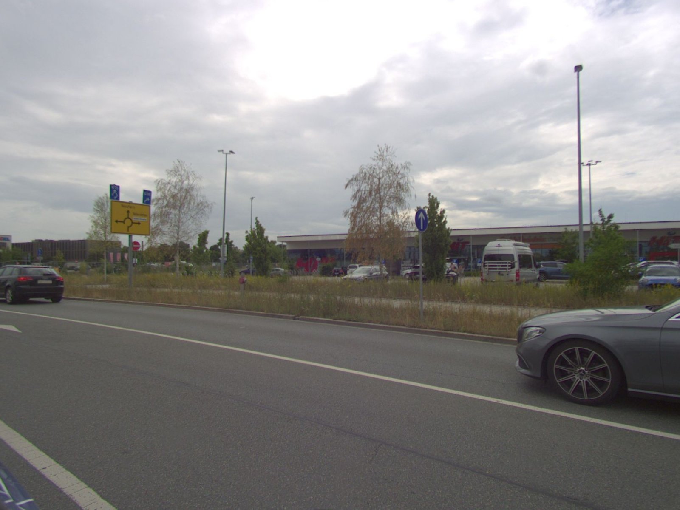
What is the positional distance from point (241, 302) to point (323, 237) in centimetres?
5568

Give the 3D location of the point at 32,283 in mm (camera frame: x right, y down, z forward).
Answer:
(-10816, 966, 14564)

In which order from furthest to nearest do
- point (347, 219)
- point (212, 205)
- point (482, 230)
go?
point (482, 230) > point (212, 205) > point (347, 219)

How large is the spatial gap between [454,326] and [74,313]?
36.3 feet

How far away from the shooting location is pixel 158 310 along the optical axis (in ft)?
45.8

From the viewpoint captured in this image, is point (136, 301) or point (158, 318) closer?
point (158, 318)

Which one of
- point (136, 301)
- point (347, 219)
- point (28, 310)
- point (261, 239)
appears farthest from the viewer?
point (261, 239)

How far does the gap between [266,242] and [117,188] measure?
13.6 meters

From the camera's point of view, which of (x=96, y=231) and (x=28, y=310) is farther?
(x=96, y=231)

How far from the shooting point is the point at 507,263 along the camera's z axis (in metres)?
21.9

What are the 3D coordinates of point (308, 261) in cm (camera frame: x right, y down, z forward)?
(-553, 103, 7446)

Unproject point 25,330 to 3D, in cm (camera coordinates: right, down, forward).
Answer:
(-688, 160, 906)

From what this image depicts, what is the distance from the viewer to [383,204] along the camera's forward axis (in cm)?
1848

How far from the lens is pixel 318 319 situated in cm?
1084

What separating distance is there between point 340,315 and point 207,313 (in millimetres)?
4743

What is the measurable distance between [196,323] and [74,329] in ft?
8.60

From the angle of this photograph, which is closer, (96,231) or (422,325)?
(422,325)

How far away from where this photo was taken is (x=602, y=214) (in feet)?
104

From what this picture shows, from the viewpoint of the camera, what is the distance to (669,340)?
4.04 m

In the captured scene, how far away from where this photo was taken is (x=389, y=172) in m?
19.1

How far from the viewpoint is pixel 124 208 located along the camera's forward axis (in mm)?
18162

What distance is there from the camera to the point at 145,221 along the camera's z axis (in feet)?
62.5

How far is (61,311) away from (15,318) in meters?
2.02
